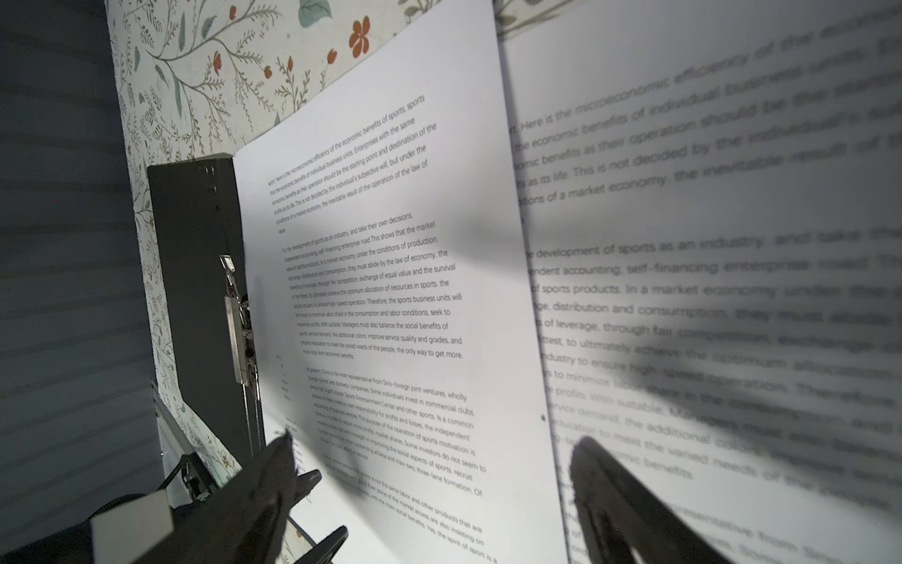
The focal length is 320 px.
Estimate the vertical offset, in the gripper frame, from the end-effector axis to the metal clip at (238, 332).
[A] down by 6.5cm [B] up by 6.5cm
[A] down by 6.5cm
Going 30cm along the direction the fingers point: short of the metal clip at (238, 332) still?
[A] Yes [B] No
[B] No
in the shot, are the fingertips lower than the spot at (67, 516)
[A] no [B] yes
[A] no
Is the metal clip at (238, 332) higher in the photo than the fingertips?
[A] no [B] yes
[B] yes
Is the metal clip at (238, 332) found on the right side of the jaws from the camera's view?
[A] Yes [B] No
[B] No
